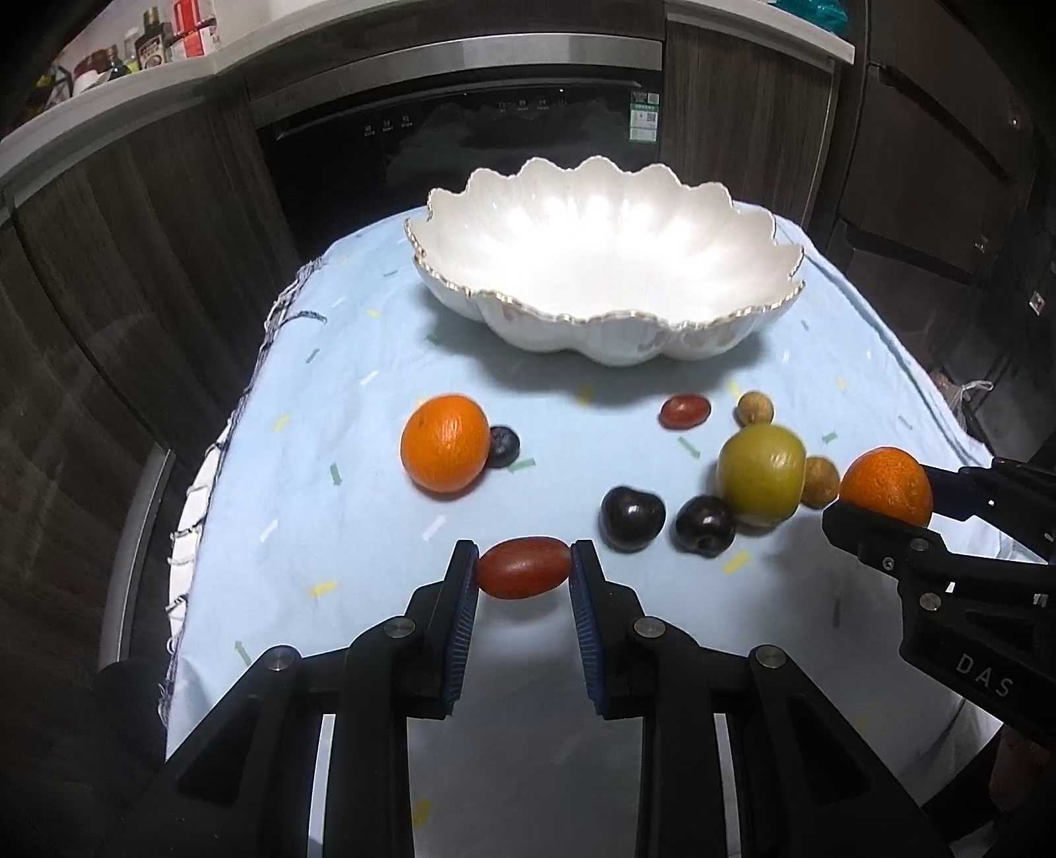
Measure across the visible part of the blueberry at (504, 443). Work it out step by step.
True size ≈ 2.1 cm
Opposite edges: (501, 468), (507, 426)
Size in pixels = √((507 - 501)² + (468 - 426)²) = 42 px
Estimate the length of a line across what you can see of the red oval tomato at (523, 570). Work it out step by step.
True size ≈ 1.8 cm
Opposite edges: (519, 538), (527, 598)
Size in pixels = √((527 - 519)² + (598 - 538)²) = 61 px
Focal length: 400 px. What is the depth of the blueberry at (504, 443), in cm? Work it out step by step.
Distance from the camera = focal length · true size / size in pixels = 400 · 2.1 / 42 = 20.0 cm
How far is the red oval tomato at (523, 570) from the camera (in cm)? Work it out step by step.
Distance from the camera = focal length · true size / size in pixels = 400 · 1.8 / 61 = 11.8 cm
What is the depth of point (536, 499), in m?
0.193
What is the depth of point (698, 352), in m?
0.200
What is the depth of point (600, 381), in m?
0.235
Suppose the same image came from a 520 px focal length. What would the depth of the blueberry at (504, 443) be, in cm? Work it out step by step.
Distance from the camera = focal length · true size / size in pixels = 520 · 2.1 / 42 = 26.0 cm
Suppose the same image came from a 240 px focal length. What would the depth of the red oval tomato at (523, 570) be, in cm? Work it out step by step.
Distance from the camera = focal length · true size / size in pixels = 240 · 1.8 / 61 = 7.1 cm
